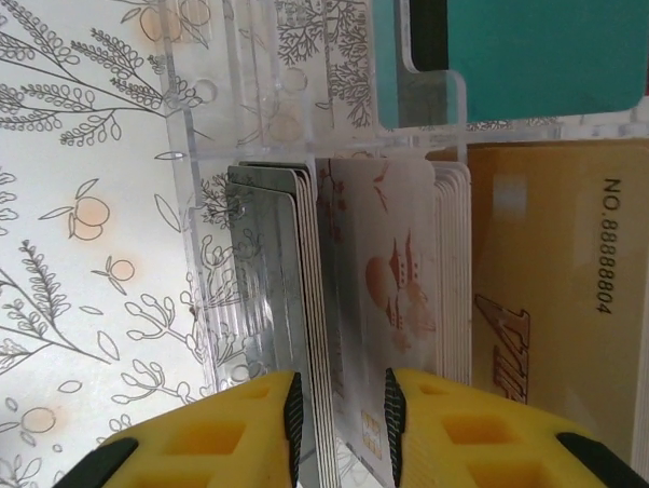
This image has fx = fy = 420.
[request] the gold card @ x=563, y=283 less than 0.078 m from the end effector fingertips
[a] Yes
[b] No
[reply] a
